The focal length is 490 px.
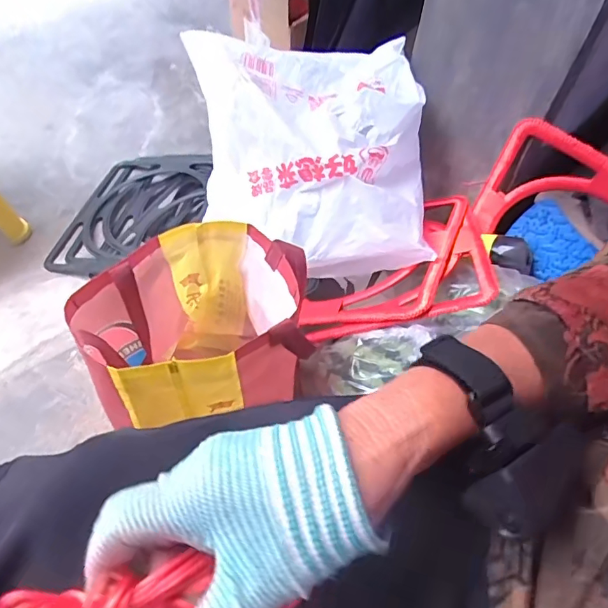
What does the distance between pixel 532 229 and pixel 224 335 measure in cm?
50.3

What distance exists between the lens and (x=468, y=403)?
23.8 centimetres

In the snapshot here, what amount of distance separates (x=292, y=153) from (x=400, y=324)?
277 millimetres

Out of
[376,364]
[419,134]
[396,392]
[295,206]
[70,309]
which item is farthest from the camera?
[419,134]

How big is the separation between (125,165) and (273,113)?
0.536 meters

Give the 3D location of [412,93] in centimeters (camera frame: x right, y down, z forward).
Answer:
(16.8, -32.7, 76.0)

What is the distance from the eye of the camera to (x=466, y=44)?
0.614 meters

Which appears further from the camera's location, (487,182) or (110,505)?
(487,182)

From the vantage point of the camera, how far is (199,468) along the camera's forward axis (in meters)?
0.217

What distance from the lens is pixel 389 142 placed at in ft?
2.313

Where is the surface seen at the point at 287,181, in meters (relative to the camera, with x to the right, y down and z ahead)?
(-0.024, -0.176, 0.701)

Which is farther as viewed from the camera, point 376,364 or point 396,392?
point 376,364

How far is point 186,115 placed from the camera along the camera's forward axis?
3.787 feet

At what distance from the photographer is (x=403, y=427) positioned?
22.6cm

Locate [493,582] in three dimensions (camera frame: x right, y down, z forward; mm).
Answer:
(102, 150, 264)

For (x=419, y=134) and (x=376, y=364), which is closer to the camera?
(x=376, y=364)

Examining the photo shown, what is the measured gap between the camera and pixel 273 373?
554 millimetres

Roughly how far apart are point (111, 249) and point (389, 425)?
2.656 ft

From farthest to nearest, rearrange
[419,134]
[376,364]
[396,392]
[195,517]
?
[419,134], [376,364], [396,392], [195,517]

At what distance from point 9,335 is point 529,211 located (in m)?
0.863

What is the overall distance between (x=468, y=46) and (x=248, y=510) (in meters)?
0.623

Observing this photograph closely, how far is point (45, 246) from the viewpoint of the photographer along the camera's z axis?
973mm

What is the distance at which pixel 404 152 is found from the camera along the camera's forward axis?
0.761m
